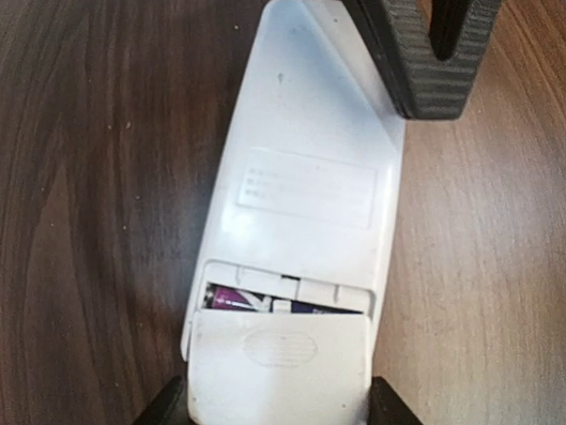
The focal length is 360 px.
<question>Checking: how far is the spot at <100, 102> from my camera right now?</question>
<answer>Roughly 13.1 cm from the viewpoint.</answer>
<question>Who is nearer to the camera, the spot at <520, 223> or the spot at <71, 39>?</question>
<answer>Closer: the spot at <520, 223></answer>
<question>What's the camera depth reading for the spot at <482, 377>?</question>
<answer>Somewhere near 10.4 cm.</answer>
<question>How far away from the viewer does the spot at <518, 380> sit?</question>
<answer>About 10.3 cm from the camera.</answer>
<question>Could you estimate how far the spot at <133, 228> is from the camera?</question>
<answer>About 11.8 cm from the camera.</answer>
<question>What is the direct line distance between the spot at <482, 377> and the spot at <100, 102>?</question>
<answer>My estimate is 17.9 cm.</answer>
<question>Estimate the camera's range to the spot at <105, 167>.</question>
<answer>It's 12.4 cm away.</answer>
